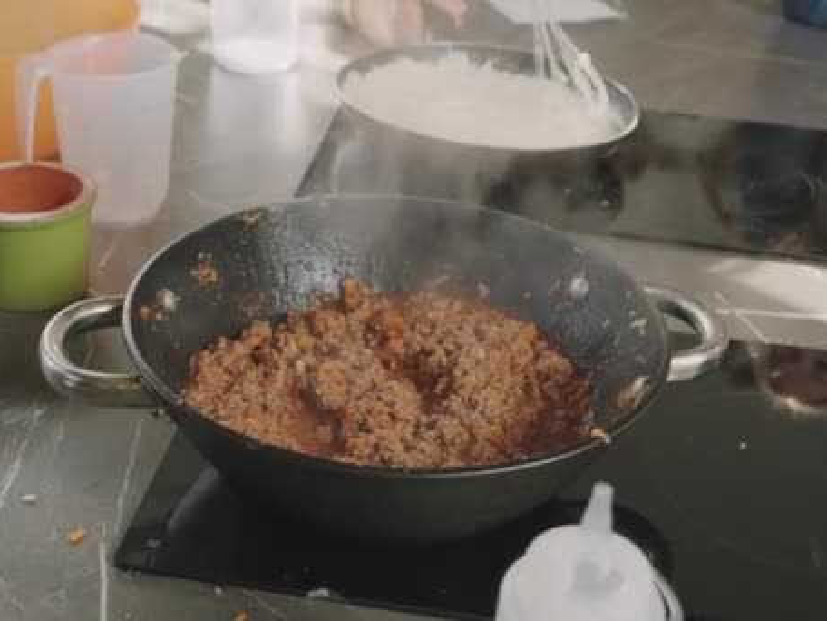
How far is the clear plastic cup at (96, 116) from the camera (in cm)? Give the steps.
Endpoints: (99, 33), (99, 224)
Actual span ≈ 21.6 cm
Span in pixels = 224 − 33 = 191 px
Focal length ≈ 1090 px
Distance from the camera = focal length × actual span / span in pixels = 1090 × 21.6 / 191 = 123.3 cm
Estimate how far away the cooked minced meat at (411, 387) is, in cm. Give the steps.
Endpoints: (194, 356), (590, 415)
Actual span ≈ 33.9 cm
Span in pixels = √((590 − 194)² + (415 − 356)²) = 400 px
Distance from the camera = focal length × actual span / span in pixels = 1090 × 33.9 / 400 = 92.4 cm
